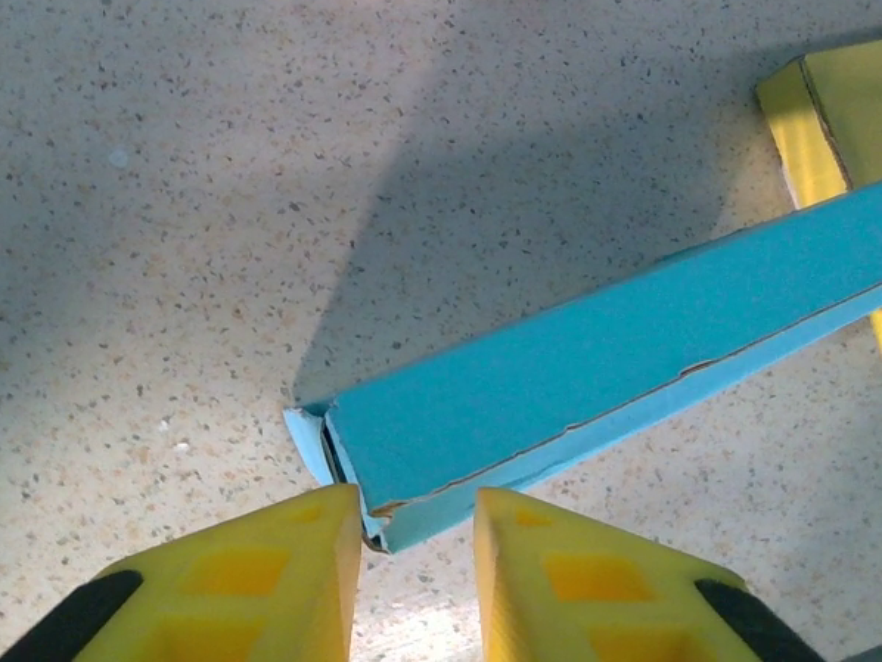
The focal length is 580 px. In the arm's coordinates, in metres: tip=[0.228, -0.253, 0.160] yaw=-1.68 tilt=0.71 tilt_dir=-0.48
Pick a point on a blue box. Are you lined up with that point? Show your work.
Blue box: at (602, 369)
Where the gripper would land, going straight down: (409, 513)
Error right in the image ≈ 0.042 m
Error up in the image ≈ 0.026 m
Image right, in the arm's axes = (cos(yaw), sin(yaw)) = (cos(-1.68), sin(-1.68)) = (-0.109, -0.994)
Image up, in the arm's axes = (-sin(yaw), cos(yaw)) = (0.994, -0.109)
Move = error right * image right + error up * image up = 0.042 * (-0.109, -0.994) + 0.026 * (0.994, -0.109) = (0.021, -0.045) m
New position = tip + move = (0.228, -0.253) + (0.021, -0.045) = (0.249, -0.298) m
Length of the move = sqrt(0.021^2 + (-0.045)^2) = 0.050 m
Lined up (within 0.02 m)? 0.050 >= 0.02, so no
